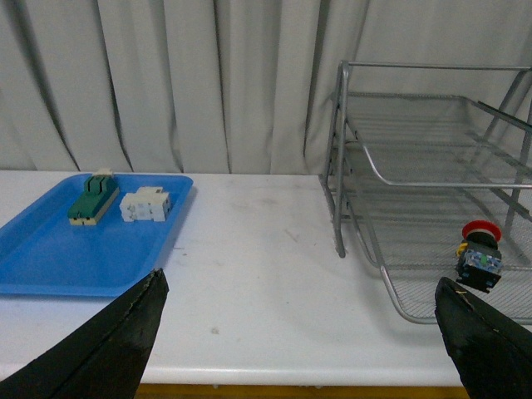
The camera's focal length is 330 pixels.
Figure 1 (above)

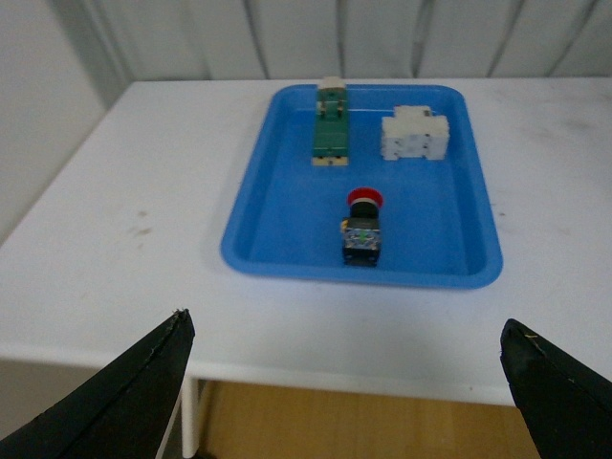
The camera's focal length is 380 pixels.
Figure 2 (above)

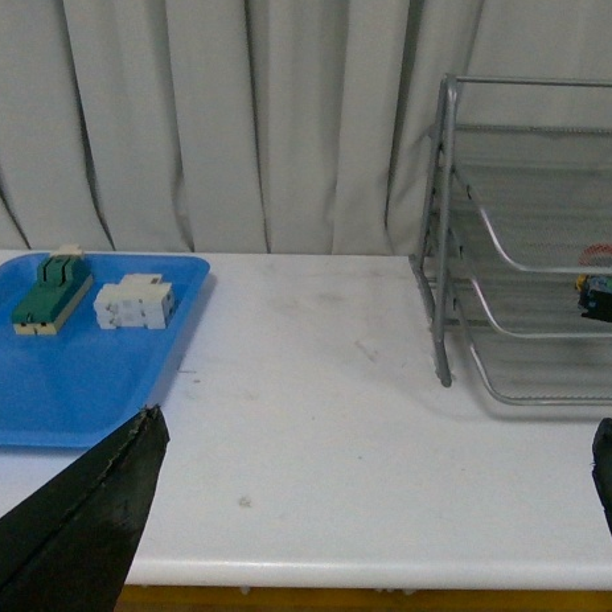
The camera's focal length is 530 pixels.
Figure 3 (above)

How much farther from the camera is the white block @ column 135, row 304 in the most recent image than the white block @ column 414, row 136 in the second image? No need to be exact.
91 mm
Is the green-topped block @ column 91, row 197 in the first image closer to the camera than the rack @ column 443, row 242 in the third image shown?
no
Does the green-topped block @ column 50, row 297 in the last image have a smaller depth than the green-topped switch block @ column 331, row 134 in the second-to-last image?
no
